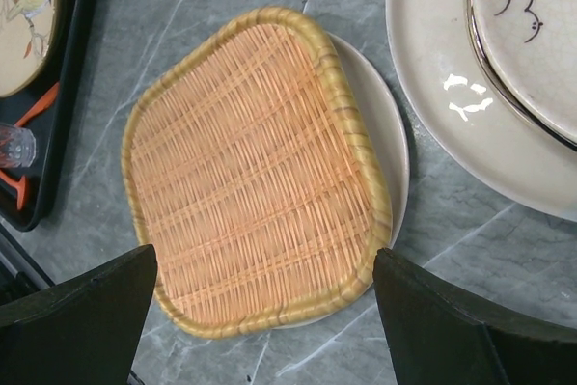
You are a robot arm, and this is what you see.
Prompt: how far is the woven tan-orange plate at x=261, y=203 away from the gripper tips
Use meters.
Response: It's 0.109 meters.

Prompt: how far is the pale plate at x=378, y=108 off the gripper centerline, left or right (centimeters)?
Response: Around 6.5 centimeters to the right.

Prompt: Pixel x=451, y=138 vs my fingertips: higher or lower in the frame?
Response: In the frame, pixel x=451, y=138 appears higher than the fingertips.

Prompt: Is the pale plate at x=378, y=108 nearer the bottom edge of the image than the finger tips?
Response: No.

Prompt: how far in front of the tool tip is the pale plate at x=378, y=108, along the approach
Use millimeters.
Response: Approximately 108 millimeters.

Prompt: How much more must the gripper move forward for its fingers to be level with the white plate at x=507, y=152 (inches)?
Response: Estimated 1.5 inches.

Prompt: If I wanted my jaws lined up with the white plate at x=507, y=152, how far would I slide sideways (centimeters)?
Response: 10.3 centimeters to the right or so.

